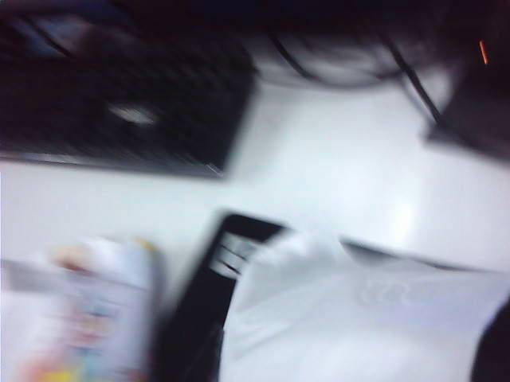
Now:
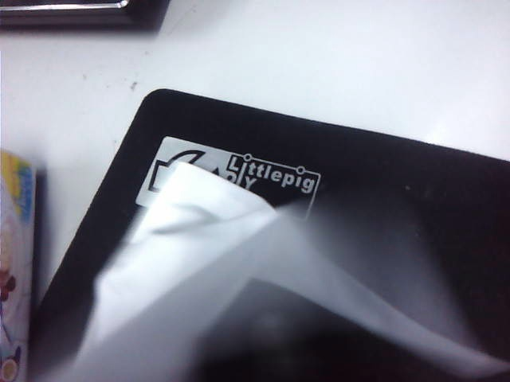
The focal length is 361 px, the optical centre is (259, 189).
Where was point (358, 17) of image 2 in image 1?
[335, 178]
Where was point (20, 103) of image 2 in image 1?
[141, 213]
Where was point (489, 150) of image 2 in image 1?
[399, 250]
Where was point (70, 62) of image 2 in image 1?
[172, 190]
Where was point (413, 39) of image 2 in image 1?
[363, 191]
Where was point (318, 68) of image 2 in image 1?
[314, 203]
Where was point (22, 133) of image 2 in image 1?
[144, 230]
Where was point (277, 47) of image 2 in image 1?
[293, 190]
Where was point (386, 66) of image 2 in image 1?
[350, 205]
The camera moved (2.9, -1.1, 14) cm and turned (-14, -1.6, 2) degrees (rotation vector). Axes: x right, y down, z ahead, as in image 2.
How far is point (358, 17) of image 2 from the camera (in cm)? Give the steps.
Match in image 1: (335, 178)
Lens distortion: small
With the camera's turn undone = (335, 178) rotated by (14, 1.6, -2) degrees = (347, 84)
Parallax in y = 84 − 17 = 67 px
Pixels from centre = 84 − 189 = -105 px
Depth = (focal length × move down − pixels from centre × move ahead) / parallax = (361 × (-1.1) − (-105) × 14) / 67 = (-397.1 − (-1470)) / 67 = 1072.9 / 67 = 16.0 cm
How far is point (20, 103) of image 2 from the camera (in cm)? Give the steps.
Match in image 1: (141, 213)
Lens distortion: small
With the camera's turn undone = (141, 213) rotated by (14, 1.6, -2) degrees = (150, 128)
Parallax in x = 150 − 20 = 130 px
Pixels from centre = 150 − 259 = -109 px
Depth = (focal length × move right − pixels from centre × move ahead) / parallax = (361 × 2.9 − (-109) × 14) / 130 = (1046.9 − (-1526)) / 130 = 2572.9 / 130 = 19.8 cm
